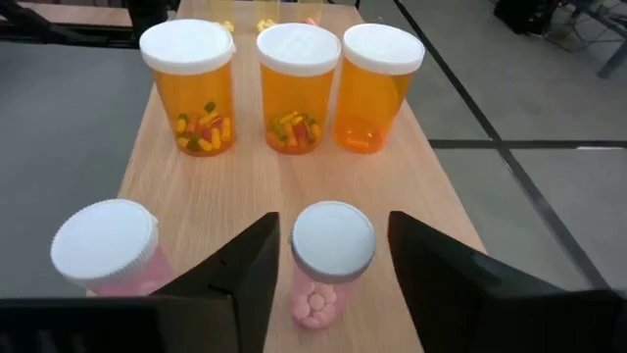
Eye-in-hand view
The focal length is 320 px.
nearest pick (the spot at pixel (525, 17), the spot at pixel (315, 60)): The spot at pixel (315, 60).
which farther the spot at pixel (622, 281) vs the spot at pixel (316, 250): The spot at pixel (622, 281).
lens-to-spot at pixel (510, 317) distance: 0.054 meters.
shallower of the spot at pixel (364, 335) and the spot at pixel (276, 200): The spot at pixel (364, 335).
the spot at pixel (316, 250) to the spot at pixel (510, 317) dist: 0.056 meters.
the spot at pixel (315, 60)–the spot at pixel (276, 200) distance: 0.080 meters.
